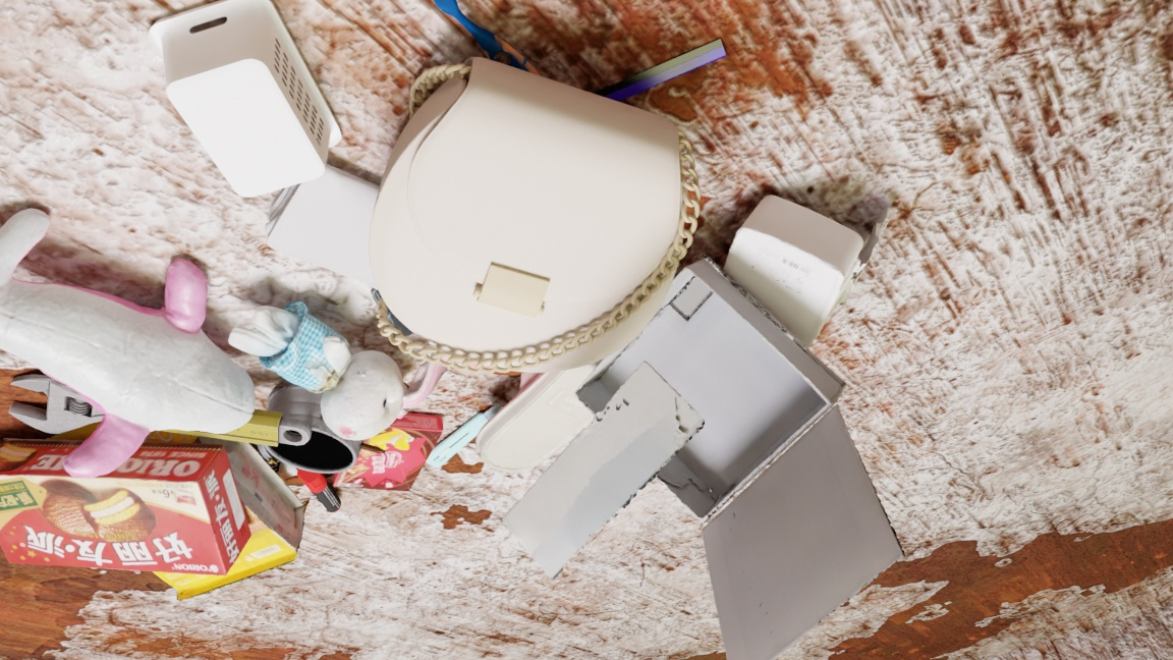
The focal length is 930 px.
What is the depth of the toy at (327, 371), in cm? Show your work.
Opposite edges: (237, 324), (416, 406)
Physical span across the line of sight ≈ 17.0 cm
Span in the image = √((416 − 237)² + (406 − 324)²) = 197 px
Depth = focal length × physical span / span in the image = 930 × 17.0 / 197 = 80.3 cm
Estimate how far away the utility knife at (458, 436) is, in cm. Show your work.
Opposite edges: (427, 466), (496, 405)
Physical span across the line of sight ≈ 9.9 cm
Span in the image = √((496 − 427)² + (466 − 405)²) = 92 px
Depth = focal length × physical span / span in the image = 930 × 9.9 / 92 = 100.1 cm
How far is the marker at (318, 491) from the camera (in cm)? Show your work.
Opposite edges: (299, 468), (336, 511)
Physical span across the line of sight ≈ 6.2 cm
Span in the image = √((336 − 299)² + (511 − 468)²) = 57 px
Depth = focal length × physical span / span in the image = 930 × 6.2 / 57 = 101.2 cm
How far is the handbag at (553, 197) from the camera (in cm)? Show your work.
Opposite edges: (370, 218), (700, 218)
Physical span across the line of sight ≈ 23.4 cm
Span in the image = 700 − 370 = 330 px
Depth = focal length × physical span / span in the image = 930 × 23.4 / 330 = 65.9 cm
